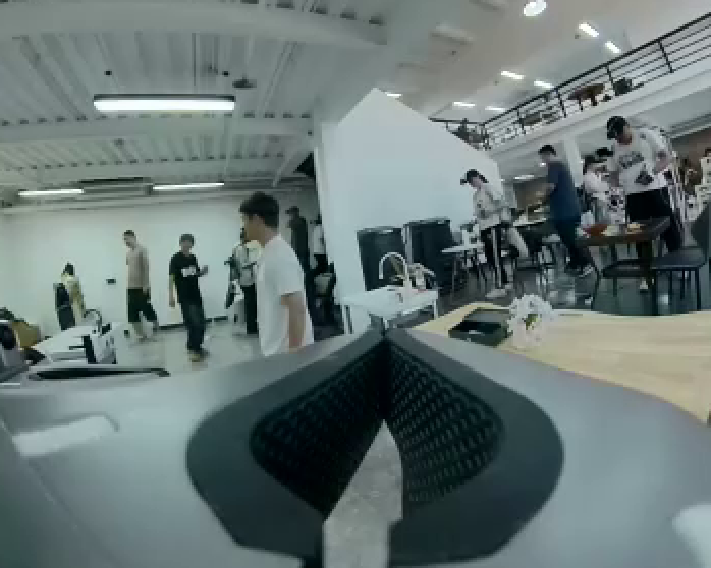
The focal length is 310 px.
Operator: I need the actual distance from the spot at (363,206) to the spot at (286,131), not the on-screen one. Roughly is fine. Tell me briefly.
Robot: About 1.4 m apart.
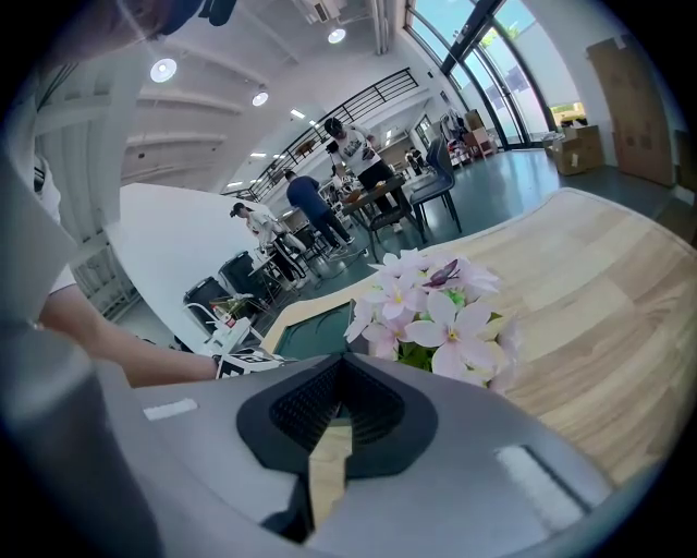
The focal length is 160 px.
Operator: I need the actual distance from the spot at (257,304) to the spot at (427,219), not the on-screen one. Roughly is fine. Tell me briefly.
Robot: About 2.9 m apart.
